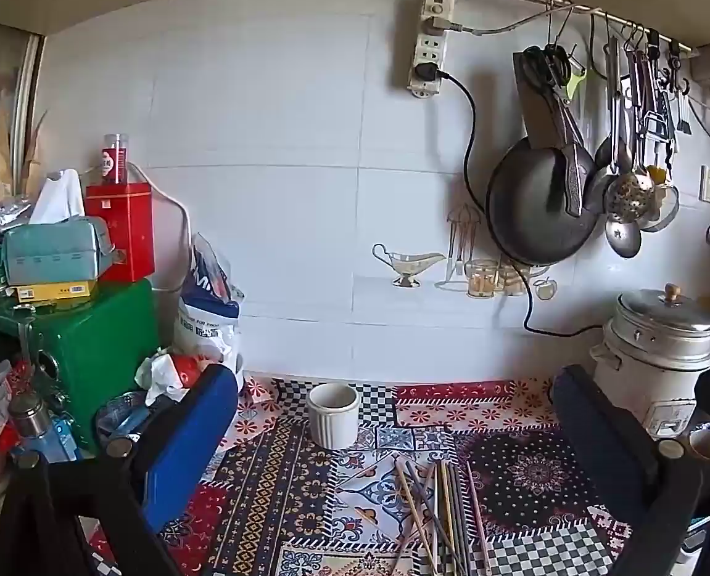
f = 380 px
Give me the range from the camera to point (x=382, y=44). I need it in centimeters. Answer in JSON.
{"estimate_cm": 57}
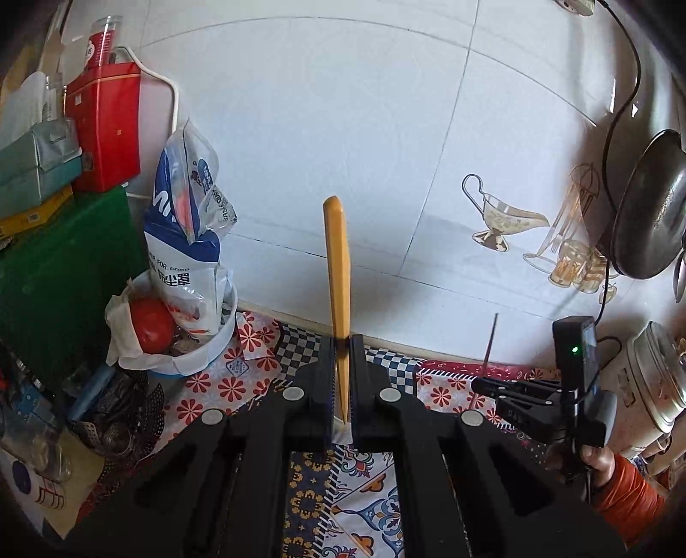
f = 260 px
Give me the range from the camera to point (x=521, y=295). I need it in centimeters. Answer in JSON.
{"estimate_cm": 32}
